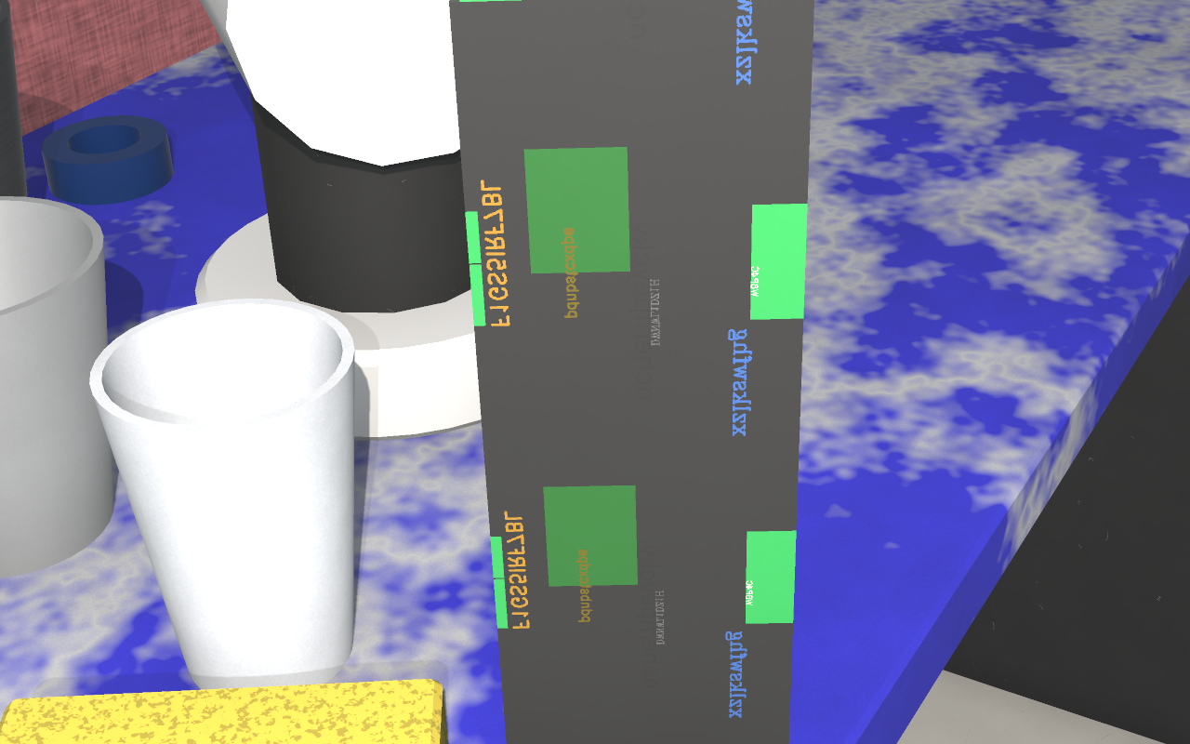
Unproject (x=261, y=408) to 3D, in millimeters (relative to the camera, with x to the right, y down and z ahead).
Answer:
(-92, 10, 480)

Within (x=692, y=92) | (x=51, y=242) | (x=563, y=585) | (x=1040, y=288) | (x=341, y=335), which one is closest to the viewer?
(x=692, y=92)

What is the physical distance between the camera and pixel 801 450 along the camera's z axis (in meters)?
0.57

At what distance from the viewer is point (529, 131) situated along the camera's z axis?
0.35 m

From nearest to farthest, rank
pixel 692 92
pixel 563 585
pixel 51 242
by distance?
1. pixel 692 92
2. pixel 563 585
3. pixel 51 242

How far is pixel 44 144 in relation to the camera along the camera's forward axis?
0.76 metres

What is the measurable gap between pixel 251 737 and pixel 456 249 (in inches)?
8.31

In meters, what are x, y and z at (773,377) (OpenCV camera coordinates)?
(0.039, 0.001, 0.379)

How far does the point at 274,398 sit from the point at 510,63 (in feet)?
0.55

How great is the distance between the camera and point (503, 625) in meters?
0.41

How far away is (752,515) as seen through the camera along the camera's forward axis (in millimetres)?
398

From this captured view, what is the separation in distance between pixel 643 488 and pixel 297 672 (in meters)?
0.13

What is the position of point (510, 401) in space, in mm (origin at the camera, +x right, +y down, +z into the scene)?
(-19, 6, 383)

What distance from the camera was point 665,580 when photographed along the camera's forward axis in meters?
0.41

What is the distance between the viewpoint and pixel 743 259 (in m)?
0.36

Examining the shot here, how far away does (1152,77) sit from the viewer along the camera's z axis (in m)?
0.83

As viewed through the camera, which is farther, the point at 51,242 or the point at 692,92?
the point at 51,242

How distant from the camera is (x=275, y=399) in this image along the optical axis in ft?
1.57

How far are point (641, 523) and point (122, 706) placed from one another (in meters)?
0.14

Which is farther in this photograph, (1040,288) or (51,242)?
(1040,288)

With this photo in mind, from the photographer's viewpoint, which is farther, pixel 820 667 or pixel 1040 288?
pixel 1040 288

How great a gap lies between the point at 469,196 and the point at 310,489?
112mm

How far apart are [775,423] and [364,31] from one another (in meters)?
0.20
